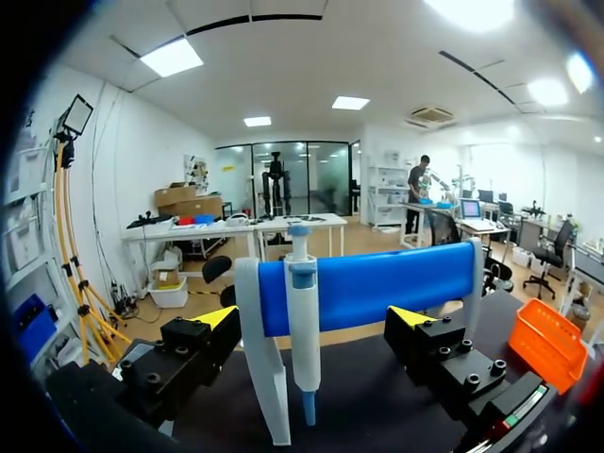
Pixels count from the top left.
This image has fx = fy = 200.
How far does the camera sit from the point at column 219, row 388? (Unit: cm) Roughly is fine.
26 centimetres, roughly.

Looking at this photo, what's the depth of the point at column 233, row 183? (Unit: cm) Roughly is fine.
Close to 540 centimetres.

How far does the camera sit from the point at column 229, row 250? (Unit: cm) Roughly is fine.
Looks like 332 centimetres.

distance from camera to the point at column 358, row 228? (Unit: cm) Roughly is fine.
Around 442 centimetres.

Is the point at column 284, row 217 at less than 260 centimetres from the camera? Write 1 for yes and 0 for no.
1

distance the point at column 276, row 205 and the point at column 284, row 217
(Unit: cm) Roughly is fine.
Around 105 centimetres, point to point.

